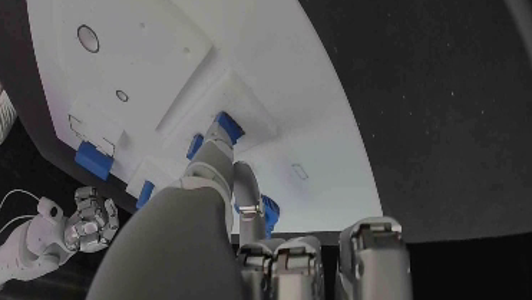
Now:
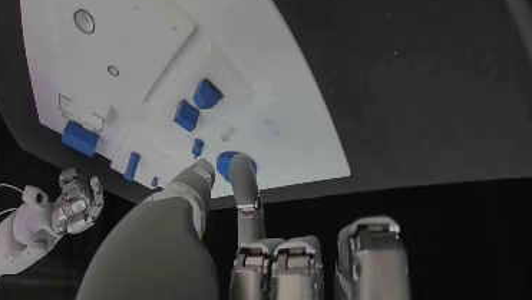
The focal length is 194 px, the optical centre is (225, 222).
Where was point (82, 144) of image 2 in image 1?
[95, 166]
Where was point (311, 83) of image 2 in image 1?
[351, 125]
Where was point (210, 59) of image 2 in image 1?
[229, 89]
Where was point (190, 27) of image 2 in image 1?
[204, 49]
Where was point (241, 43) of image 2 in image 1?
[267, 71]
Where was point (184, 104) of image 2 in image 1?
[199, 138]
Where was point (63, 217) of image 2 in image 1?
[76, 235]
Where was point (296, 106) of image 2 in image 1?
[330, 150]
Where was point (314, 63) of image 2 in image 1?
[356, 100]
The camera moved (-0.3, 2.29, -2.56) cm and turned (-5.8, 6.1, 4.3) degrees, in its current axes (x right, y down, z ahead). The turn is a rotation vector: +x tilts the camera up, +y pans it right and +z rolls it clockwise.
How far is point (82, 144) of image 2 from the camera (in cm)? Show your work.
Same point in image 1: (95, 166)
Lens distortion: too large to triangulate
Depth ≈ 25.5 cm
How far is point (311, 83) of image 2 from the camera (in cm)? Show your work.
Same point in image 1: (351, 125)
Lens distortion: too large to triangulate
Depth ≈ 13.7 cm
